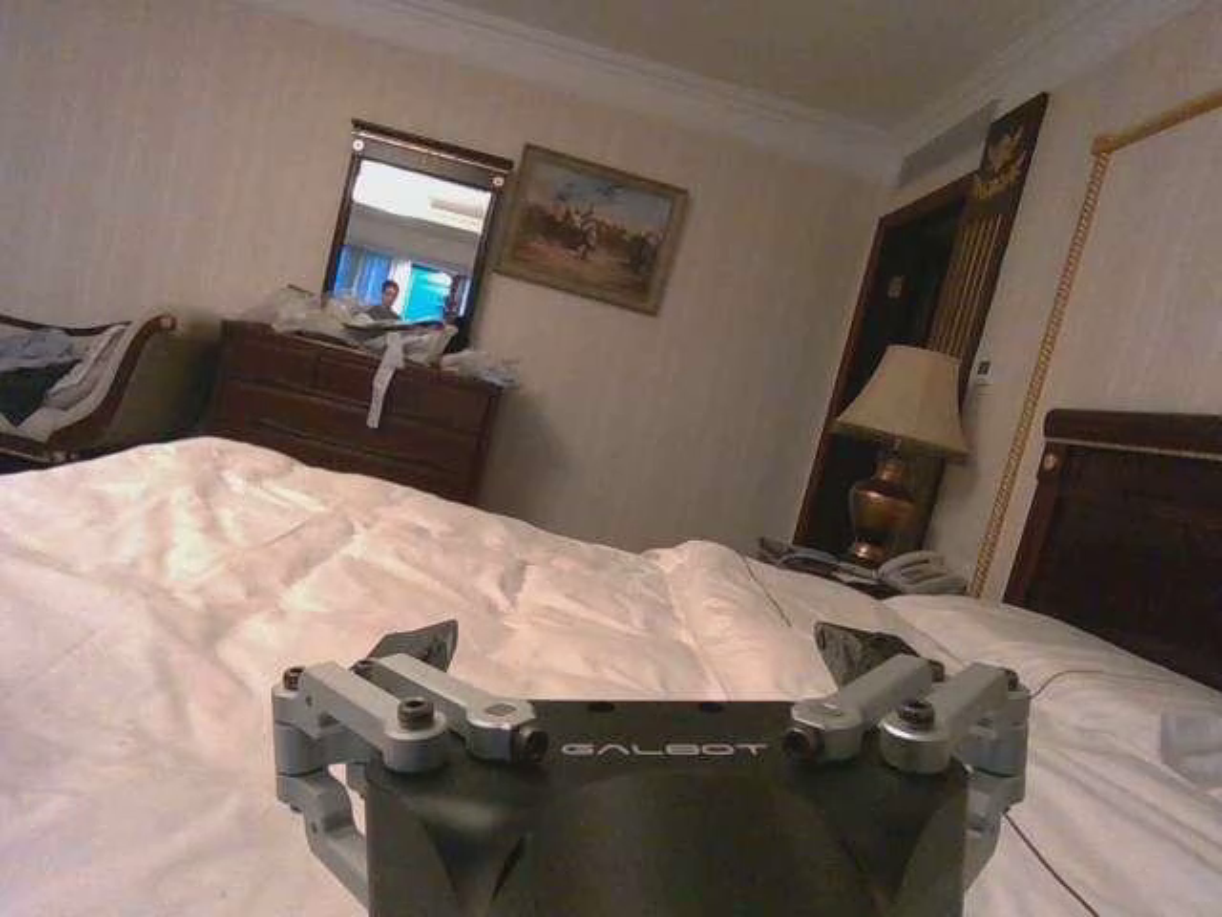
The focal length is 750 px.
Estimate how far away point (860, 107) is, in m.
3.464
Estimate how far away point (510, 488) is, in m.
3.732
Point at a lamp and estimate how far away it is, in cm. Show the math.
Location: (905, 409)
Opposite edges: (850, 506), (957, 360)
Apparent size = √((957 - 850)² + (506 - 360)²) = 181 px
Real size ≈ 58.2 cm
Depth = focal length · real size / apparent size = 750 · 58.2 / 181 = 241.2 cm
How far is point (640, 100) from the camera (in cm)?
358.1
